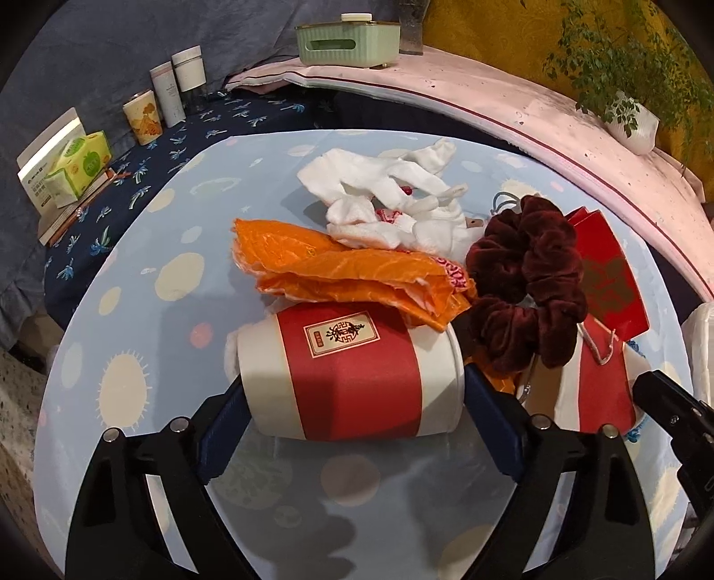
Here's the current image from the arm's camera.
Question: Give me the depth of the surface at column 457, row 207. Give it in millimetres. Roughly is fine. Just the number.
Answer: 173

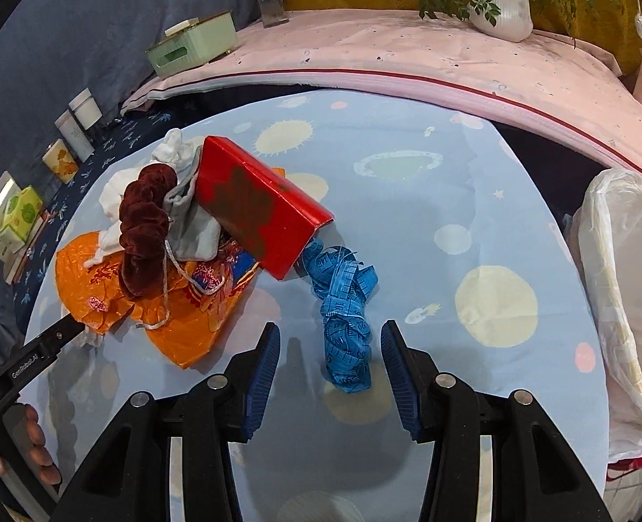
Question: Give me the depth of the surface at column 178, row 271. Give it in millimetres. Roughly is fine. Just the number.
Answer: 163

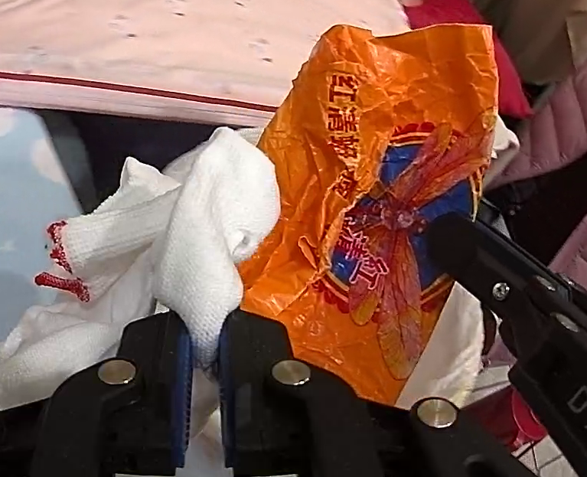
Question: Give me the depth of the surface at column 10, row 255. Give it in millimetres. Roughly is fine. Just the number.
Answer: 248

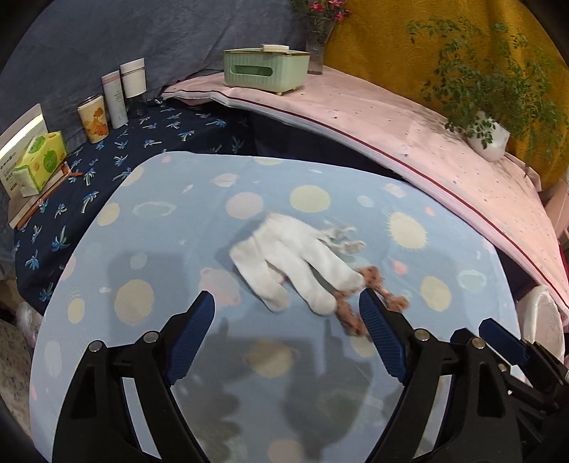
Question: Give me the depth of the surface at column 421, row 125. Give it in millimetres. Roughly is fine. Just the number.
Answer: 472

